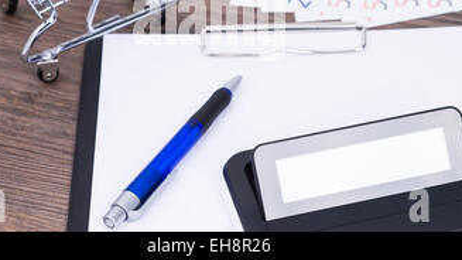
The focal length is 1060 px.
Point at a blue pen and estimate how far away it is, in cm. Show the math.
Position in the image: (168, 157)
Edge pixels: (108, 226), (240, 77)
Size in the image = √((240 − 108)² + (226 − 77)²) = 199 px
True size ≈ 10.9 cm
Depth = focal length × true size / size in the image = 1060 × 10.9 / 199 = 58.1 cm
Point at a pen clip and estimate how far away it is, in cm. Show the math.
Position in the image: (149, 199)
Edge pixels: (129, 221), (175, 170)
Size in the image = √((175 − 129)² + (221 − 170)²) = 69 px
True size ≈ 3.7 cm
Depth = focal length × true size / size in the image = 1060 × 3.7 / 69 = 56.8 cm
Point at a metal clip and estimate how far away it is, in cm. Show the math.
Position in the image: (283, 38)
Edge pixels: (201, 41), (365, 36)
Size in the image = √((365 − 201)² + (41 − 36)²) = 164 px
True size ≈ 9.9 cm
Depth = focal length × true size / size in the image = 1060 × 9.9 / 164 = 64.0 cm
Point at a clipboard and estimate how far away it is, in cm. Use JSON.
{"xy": [93, 108], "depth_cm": 61.3}
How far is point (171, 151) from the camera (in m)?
0.58
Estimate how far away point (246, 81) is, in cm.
62.2
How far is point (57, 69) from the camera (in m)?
0.63
